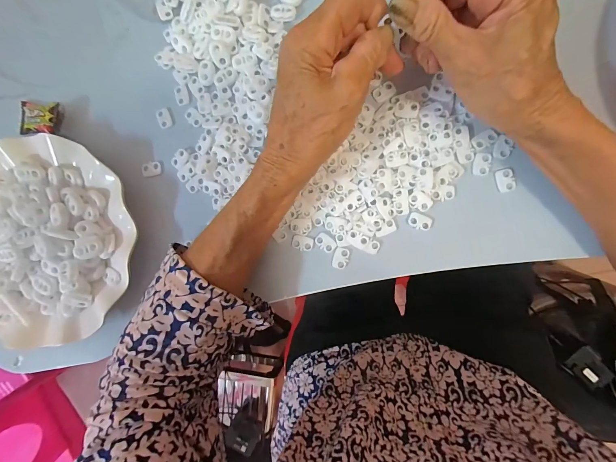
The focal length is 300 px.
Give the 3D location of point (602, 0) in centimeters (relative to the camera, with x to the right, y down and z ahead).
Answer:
(22.4, -17.5, 22.5)

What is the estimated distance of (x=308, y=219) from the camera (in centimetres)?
25.5

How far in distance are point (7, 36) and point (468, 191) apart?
0.46 m

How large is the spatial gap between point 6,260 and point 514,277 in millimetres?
588

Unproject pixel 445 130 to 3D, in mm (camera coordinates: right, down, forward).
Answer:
(111, -81, 238)

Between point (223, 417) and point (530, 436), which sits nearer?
point (530, 436)

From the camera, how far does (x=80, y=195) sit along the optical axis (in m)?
0.26

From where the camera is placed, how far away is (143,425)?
196 millimetres

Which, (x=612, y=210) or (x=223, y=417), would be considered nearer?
(x=612, y=210)

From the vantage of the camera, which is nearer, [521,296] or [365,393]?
[365,393]

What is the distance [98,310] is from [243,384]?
2.257ft

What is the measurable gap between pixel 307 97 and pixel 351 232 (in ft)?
0.38

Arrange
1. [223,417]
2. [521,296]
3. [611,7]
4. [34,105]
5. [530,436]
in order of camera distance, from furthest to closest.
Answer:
[223,417]
[521,296]
[34,105]
[530,436]
[611,7]

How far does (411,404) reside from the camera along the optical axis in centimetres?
29.6

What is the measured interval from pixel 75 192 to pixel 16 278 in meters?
0.10

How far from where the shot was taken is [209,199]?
0.27m

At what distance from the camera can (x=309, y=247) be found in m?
0.26

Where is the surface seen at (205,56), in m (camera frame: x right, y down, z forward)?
(-0.092, -0.156, 0.264)

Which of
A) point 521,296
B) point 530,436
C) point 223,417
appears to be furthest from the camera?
point 223,417

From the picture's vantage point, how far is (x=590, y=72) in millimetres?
226

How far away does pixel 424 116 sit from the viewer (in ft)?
0.79

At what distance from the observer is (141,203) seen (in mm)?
263

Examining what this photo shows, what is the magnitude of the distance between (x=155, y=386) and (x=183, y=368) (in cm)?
2.2
